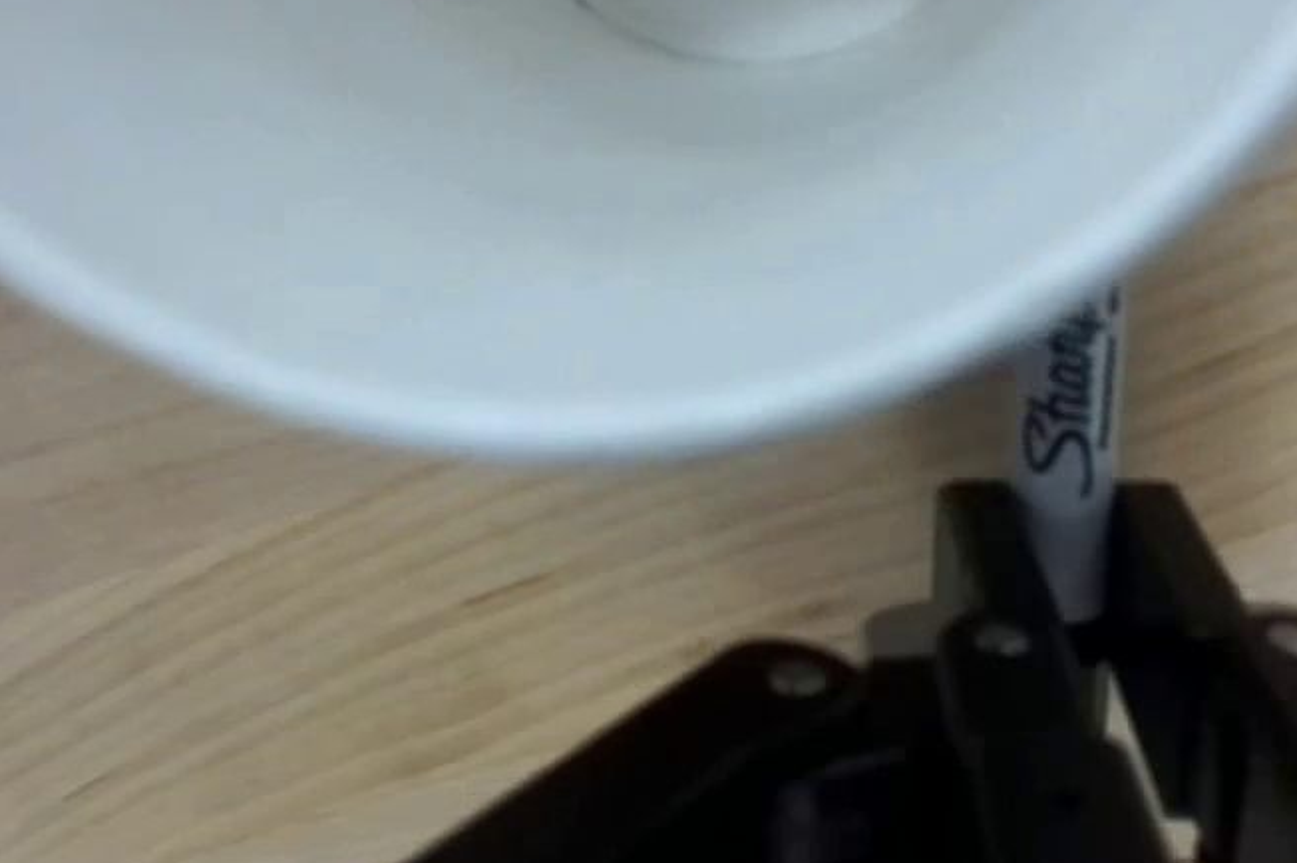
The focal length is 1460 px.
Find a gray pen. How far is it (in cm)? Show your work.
Position in the image: (1073, 366)
Endpoints: (1015, 452), (1116, 456)
Apparent span = sqrt((1116 - 1015)^2 + (456 - 452)^2) = 101 px
Actual span ≈ 1.1 cm
Depth = focal length * actual span / apparent span = 1460 * 1.1 / 101 = 15.9 cm
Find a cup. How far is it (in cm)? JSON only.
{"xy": [559, 84], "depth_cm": 13.8}
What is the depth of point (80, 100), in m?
0.08
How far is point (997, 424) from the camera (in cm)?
18.2
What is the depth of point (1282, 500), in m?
0.18
